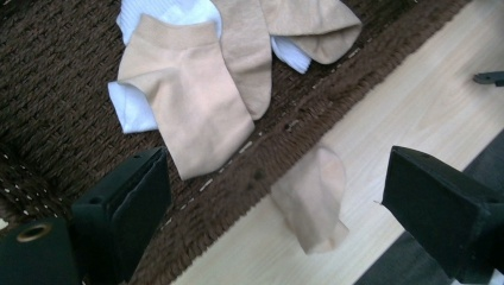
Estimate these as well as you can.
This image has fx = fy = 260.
The beige sock located at (172,67) — depth?
22.4 centimetres
Give me a length estimate for the white sock located at (289,54).
4.5 centimetres
What's the distance to the beige cloth located at (308,189) from the camera position?
27.1 centimetres
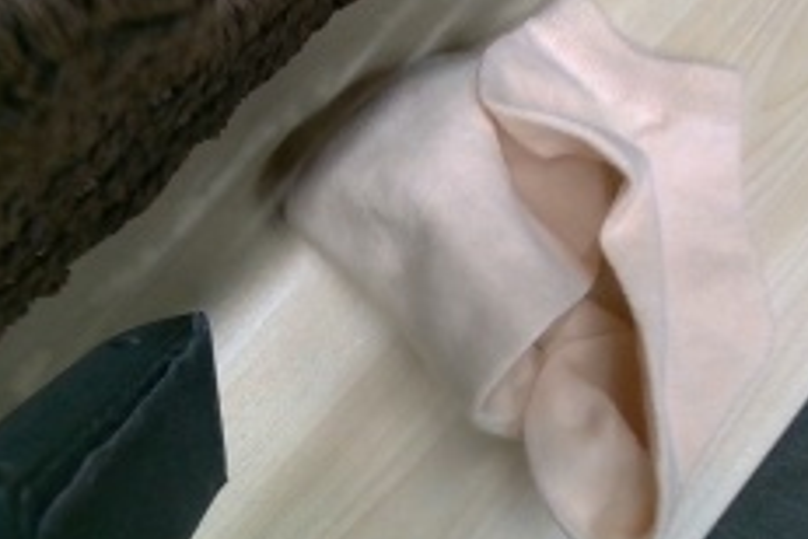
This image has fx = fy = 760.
The beige cloth — depth?
19.8 centimetres
